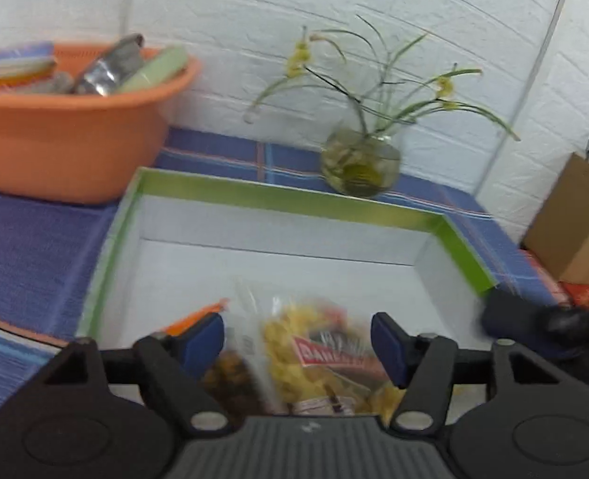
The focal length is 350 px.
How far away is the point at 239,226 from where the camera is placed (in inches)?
11.27

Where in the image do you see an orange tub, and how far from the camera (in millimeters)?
[53,137], 226 millimeters

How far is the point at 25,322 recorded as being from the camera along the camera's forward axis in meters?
0.184

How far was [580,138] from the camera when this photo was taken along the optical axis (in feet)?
1.795

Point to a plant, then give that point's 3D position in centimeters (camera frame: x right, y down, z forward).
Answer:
[361, 161], at (8.5, -10.0, 43.4)

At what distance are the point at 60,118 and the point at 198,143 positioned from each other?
26.1 cm

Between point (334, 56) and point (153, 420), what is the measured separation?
0.472 metres

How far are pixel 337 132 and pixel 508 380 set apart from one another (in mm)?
404

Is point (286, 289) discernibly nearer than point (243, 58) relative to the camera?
Yes

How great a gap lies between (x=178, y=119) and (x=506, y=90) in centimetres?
54.7

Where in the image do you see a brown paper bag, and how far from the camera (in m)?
(585,222), 0.530 m

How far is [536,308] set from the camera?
0.116 metres

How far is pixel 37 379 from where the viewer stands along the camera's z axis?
6.4 cm

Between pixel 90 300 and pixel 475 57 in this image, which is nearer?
pixel 90 300

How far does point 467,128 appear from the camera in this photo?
1.751ft

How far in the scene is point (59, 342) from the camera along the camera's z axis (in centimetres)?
18.5

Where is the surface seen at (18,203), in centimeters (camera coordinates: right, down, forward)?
(-27.6, -3.4, 26.7)

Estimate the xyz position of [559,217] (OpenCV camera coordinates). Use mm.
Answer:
(570, -46, 598)

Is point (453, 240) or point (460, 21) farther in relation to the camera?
point (460, 21)

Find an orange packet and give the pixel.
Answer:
[184,324]

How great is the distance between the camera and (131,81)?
0.795ft
